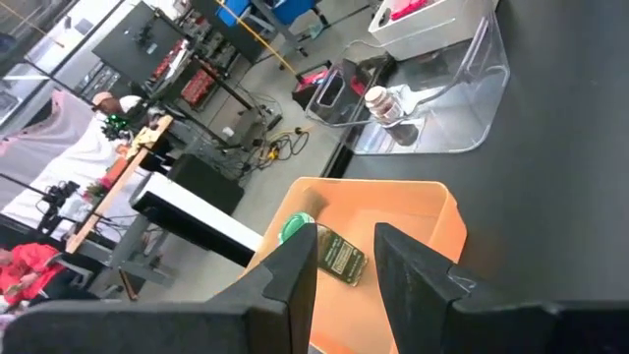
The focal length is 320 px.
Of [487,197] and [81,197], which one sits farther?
[81,197]

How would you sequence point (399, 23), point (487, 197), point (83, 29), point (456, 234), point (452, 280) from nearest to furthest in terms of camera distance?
point (452, 280)
point (456, 234)
point (487, 197)
point (399, 23)
point (83, 29)

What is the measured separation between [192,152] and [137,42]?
1083 mm

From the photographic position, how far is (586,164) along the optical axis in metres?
0.290

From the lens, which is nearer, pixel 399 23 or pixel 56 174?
pixel 399 23

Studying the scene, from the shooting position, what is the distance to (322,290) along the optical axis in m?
0.418

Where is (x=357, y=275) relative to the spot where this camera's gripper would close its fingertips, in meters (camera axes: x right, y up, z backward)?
(0.038, -0.096, -0.272)

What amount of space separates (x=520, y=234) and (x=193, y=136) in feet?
10.024

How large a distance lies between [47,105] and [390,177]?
4539 mm

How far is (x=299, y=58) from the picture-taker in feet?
12.969

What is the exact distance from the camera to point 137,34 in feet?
9.056

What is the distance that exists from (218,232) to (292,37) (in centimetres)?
306.2

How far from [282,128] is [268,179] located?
0.651m

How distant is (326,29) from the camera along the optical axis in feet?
12.739

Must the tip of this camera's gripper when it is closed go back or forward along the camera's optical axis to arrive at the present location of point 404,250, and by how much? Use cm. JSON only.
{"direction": "back", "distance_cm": 2.7}

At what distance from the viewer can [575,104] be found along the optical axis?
0.328 metres

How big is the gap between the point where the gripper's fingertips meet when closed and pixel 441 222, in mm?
202

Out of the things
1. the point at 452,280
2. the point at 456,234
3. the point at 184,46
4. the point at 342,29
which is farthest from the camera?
the point at 342,29

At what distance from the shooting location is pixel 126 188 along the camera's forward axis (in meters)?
2.735

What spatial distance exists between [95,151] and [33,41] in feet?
5.911

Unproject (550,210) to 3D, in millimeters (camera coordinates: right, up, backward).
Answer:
(213, -28, -288)

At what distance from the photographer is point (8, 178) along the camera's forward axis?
303.5 cm

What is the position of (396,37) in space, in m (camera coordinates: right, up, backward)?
(0.140, 0.251, -0.561)

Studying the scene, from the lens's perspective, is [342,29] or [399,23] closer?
[399,23]

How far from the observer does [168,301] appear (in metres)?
2.617

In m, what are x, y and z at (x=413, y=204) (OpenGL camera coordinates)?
(0.109, -0.027, -0.361)

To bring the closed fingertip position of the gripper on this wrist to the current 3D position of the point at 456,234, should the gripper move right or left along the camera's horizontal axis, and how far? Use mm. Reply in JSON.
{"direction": "right", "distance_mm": 125}
